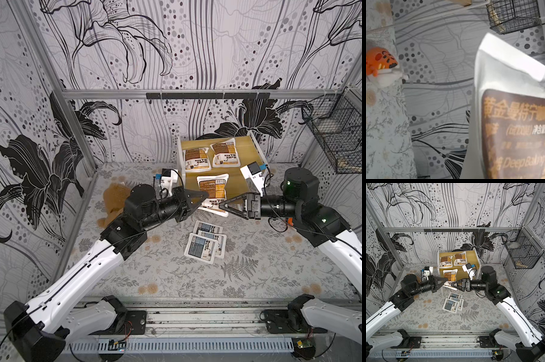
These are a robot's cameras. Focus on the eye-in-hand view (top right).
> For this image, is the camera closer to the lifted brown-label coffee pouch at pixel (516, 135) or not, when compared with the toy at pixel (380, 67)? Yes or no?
yes
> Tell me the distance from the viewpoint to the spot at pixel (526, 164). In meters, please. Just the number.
0.095
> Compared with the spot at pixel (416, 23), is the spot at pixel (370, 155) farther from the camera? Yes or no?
no
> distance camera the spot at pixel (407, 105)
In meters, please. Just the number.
0.844
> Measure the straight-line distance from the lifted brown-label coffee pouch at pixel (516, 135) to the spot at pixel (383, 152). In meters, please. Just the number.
0.610
